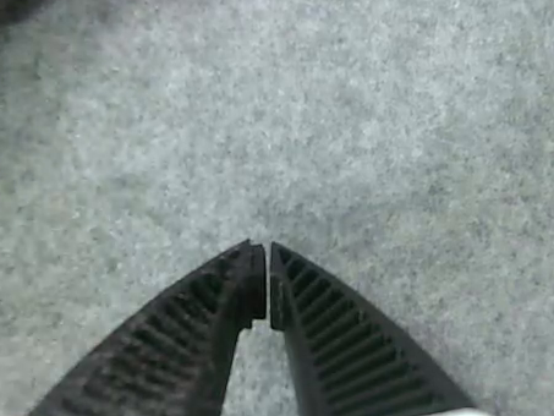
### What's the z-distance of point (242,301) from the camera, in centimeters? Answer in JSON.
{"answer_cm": 11.4}

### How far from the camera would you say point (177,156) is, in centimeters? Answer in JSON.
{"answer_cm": 13.7}

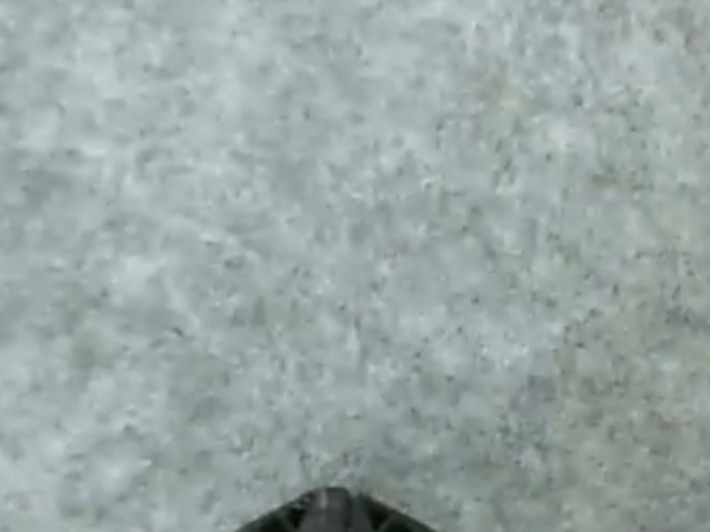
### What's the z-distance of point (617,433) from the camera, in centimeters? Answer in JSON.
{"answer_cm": 12.5}

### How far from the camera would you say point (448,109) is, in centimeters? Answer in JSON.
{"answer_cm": 12.5}

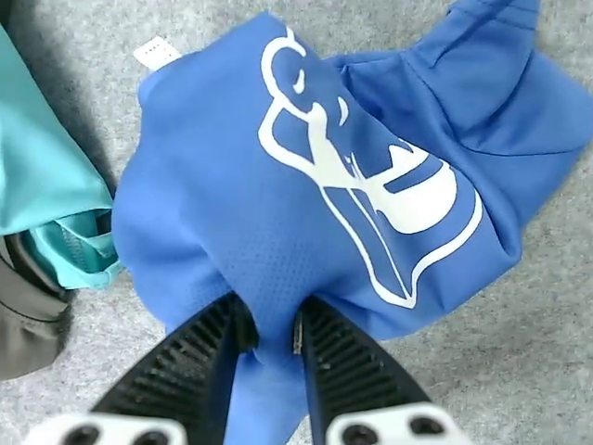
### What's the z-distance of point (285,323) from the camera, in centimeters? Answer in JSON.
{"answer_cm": 11.9}

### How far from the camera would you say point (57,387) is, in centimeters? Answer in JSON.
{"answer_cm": 28.1}

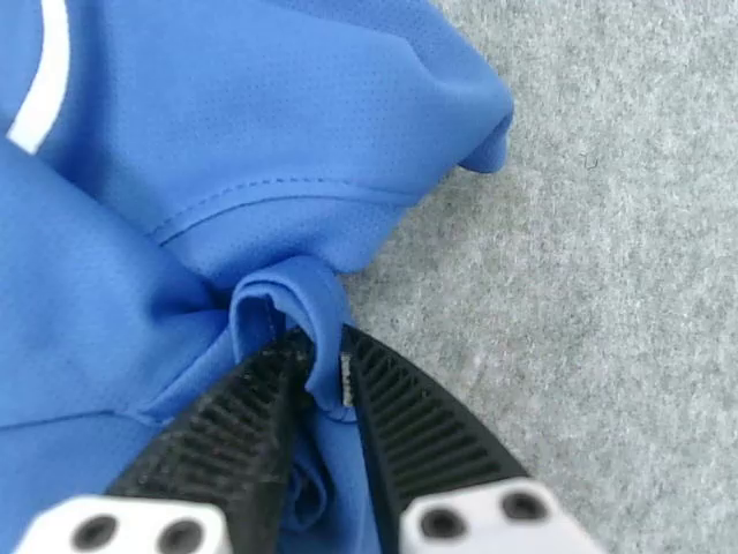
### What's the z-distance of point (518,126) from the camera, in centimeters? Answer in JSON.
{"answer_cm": 15.9}

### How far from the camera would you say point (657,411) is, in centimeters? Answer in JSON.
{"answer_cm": 17.2}

